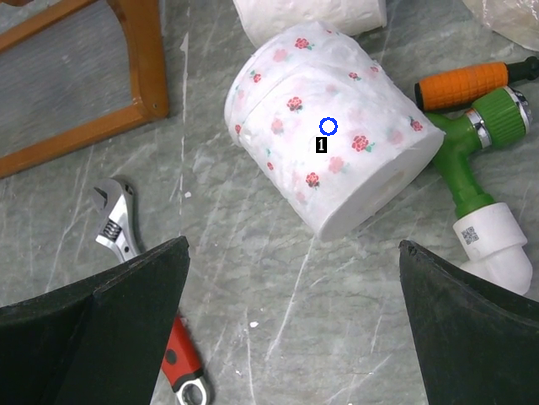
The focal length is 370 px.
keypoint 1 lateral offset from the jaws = right 2.0 cm
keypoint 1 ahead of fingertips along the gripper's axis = 9.0 cm
